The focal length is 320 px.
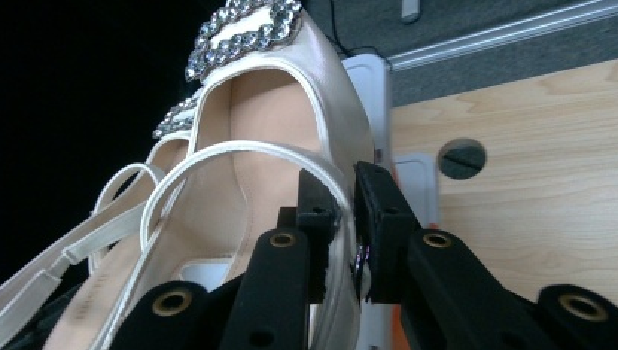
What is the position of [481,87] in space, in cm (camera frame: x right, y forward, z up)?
(55.0, 102.4, 27.9)

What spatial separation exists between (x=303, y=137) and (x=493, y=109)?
0.288 metres

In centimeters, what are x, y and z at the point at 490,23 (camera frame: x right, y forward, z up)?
(62.3, 110.2, 52.1)

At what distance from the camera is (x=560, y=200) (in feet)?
0.937

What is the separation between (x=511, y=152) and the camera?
1.068ft

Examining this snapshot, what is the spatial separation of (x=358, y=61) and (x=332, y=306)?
204mm

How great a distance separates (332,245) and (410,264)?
0.021 metres

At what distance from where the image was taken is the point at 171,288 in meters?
0.061

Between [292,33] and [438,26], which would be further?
[438,26]

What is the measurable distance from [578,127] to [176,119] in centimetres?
36.2

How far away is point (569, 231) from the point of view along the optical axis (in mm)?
272

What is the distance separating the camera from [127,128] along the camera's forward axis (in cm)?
127.4

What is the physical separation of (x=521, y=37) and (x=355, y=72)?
1072 mm

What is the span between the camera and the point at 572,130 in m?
0.304

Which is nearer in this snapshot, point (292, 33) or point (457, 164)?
point (292, 33)

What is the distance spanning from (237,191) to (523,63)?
3.703 ft

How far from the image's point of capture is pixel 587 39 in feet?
3.008

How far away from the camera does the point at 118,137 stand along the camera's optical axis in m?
1.249

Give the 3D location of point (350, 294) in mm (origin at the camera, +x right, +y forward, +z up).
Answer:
(10, 81, -30)

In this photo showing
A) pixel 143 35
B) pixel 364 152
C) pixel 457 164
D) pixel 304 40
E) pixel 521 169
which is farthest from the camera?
pixel 143 35

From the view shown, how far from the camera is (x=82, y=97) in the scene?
1.139m

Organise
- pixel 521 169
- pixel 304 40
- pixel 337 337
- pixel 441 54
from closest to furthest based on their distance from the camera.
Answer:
1. pixel 337 337
2. pixel 304 40
3. pixel 521 169
4. pixel 441 54
